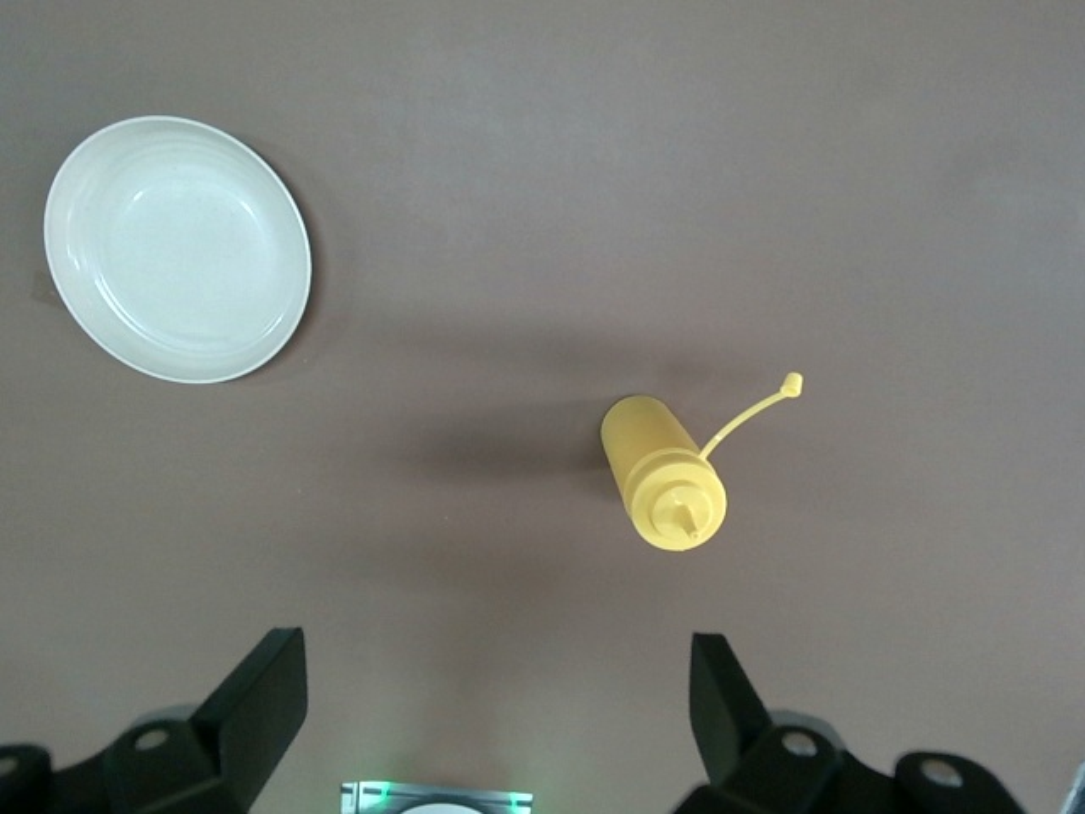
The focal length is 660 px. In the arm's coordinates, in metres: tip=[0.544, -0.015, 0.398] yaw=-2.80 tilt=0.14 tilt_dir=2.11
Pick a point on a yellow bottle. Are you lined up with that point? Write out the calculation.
Yellow bottle: pixel (672, 490)
Spot straight below the gripper: (515, 363)
Offset right in the image ≈ 0.096 m
Offset up in the image ≈ -0.050 m
Image right, in the arm's axes = (cos(yaw), sin(yaw)) = (cos(-2.80), sin(-2.80)) = (-0.942, -0.335)
Image up, in the arm's axes = (-sin(yaw), cos(yaw)) = (0.335, -0.942)
Move = offset right × image right + offset up × image up = 0.096 × (-0.942, -0.335) + (-0.050) × (0.335, -0.942) = (-0.107, 0.015) m
New position = tip + move = (0.544, -0.015) + (-0.107, 0.015) = (0.437, 0.000) m
Distance to move = √((-0.107)² + 0.015²) = 0.108 m
Lined up (within 0.02 m)? 0.108 ≥ 0.02, so no
